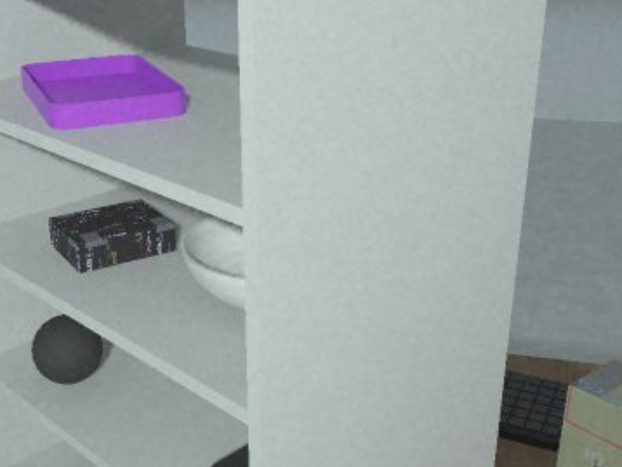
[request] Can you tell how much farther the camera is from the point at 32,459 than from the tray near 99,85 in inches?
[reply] 7
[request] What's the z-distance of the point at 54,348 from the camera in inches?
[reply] 32
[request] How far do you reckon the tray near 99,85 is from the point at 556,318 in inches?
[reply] 91
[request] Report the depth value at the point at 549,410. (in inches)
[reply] 41
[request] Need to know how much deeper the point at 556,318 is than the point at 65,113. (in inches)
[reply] 87
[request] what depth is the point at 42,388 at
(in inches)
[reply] 33
